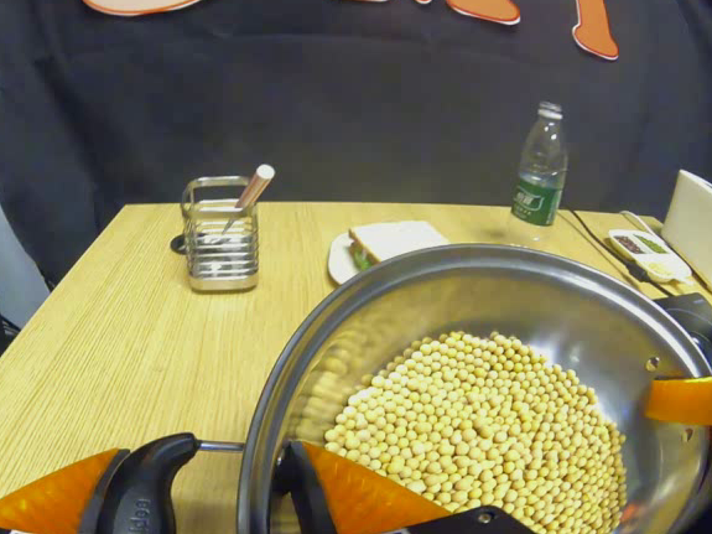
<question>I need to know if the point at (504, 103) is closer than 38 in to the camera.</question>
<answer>Yes.</answer>
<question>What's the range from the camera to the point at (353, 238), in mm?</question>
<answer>440 mm.</answer>
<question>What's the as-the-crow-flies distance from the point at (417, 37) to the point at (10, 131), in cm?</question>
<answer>74.2 cm.</answer>
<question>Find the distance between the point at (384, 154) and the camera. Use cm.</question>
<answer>66.9 cm.</answer>
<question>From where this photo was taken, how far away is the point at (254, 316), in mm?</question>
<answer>345 mm.</answer>
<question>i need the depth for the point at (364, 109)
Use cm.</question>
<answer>61.6 cm.</answer>
